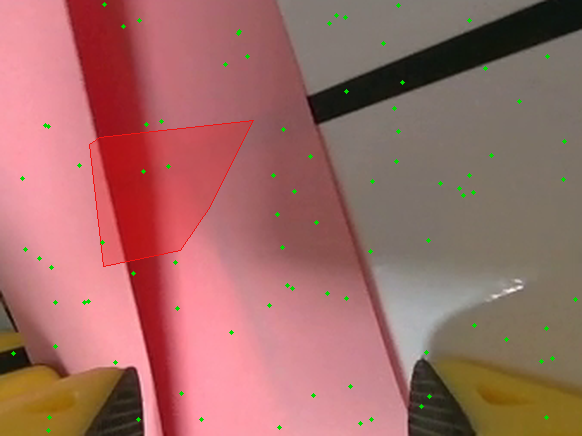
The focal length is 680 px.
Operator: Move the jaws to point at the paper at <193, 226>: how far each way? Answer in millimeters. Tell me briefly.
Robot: Shift 14 mm left and 9 mm up.
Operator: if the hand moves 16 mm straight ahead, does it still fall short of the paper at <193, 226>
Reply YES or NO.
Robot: YES
